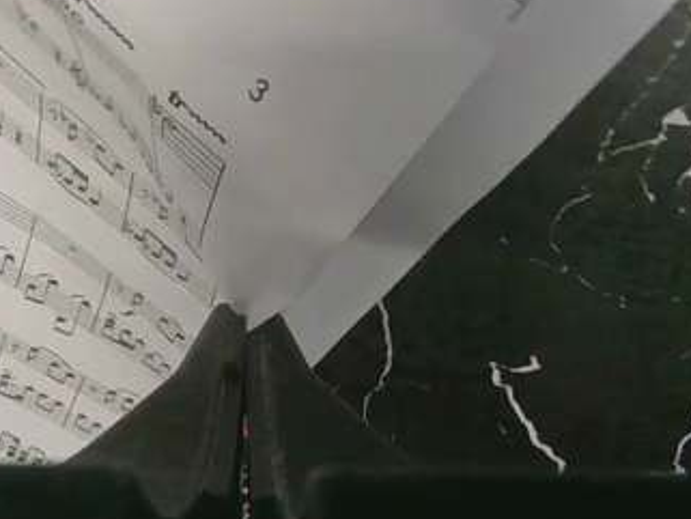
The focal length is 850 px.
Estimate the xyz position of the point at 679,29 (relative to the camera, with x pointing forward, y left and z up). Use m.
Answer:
(0.139, -0.053, 0.037)

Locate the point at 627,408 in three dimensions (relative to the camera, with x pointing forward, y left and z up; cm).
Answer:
(18.9, -6.0, -3.1)

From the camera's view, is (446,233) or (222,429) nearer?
(222,429)

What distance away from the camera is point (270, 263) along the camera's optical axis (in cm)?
18.1

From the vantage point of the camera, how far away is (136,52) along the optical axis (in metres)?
0.154

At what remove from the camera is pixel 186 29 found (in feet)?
0.493

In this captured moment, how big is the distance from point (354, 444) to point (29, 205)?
0.405ft

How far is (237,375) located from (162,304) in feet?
0.294

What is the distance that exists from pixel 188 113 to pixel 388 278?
0.176 ft

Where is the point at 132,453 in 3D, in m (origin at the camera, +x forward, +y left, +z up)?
(0.081, 0.021, -0.019)

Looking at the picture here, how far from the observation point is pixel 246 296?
18.8cm

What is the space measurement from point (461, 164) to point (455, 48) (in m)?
0.023

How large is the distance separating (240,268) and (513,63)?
2.86 inches

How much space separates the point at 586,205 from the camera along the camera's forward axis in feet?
0.529

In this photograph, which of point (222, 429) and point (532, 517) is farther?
point (222, 429)

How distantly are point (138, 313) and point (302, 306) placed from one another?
4.0 cm

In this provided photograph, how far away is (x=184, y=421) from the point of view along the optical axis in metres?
0.091

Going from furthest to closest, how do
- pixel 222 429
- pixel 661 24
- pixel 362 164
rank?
pixel 362 164
pixel 661 24
pixel 222 429

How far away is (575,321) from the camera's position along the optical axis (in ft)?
0.582

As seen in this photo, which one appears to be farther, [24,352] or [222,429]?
[24,352]

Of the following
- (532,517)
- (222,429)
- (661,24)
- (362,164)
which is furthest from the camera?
(362,164)

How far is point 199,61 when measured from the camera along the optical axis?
15.4 centimetres

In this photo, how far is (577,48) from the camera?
0.468 feet
